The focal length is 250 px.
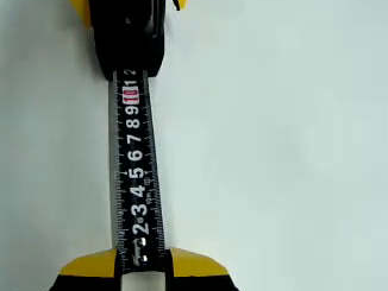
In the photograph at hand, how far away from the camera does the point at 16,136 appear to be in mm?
135

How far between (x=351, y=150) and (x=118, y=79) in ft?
0.617

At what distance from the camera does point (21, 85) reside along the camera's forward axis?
14.9 cm

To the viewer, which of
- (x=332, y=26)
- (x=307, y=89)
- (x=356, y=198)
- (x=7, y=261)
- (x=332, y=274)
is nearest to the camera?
(x=7, y=261)

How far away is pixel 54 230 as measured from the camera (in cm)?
12.0

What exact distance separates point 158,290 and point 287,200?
0.095 m

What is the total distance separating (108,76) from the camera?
0.518ft

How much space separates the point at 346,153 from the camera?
177 mm

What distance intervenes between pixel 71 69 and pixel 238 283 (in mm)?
181

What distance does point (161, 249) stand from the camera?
0.118m

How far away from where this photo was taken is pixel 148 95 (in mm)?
151

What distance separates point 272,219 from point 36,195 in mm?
143

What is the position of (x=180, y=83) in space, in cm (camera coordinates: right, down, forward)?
(-0.9, -4.3, 17.1)

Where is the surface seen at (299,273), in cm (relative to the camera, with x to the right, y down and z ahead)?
(7.1, 8.1, 13.7)

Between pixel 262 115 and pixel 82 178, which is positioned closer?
pixel 82 178

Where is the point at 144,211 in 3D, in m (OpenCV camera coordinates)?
(-0.024, 0.034, 0.123)

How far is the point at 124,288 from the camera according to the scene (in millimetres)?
117

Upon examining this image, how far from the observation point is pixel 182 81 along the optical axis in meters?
0.172

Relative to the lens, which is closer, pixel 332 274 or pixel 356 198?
pixel 332 274

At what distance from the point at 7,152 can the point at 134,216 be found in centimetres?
9.6

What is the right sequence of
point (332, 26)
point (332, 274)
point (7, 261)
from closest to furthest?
point (7, 261) → point (332, 274) → point (332, 26)

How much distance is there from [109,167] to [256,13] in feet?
0.657

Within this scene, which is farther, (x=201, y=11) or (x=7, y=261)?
(x=201, y=11)
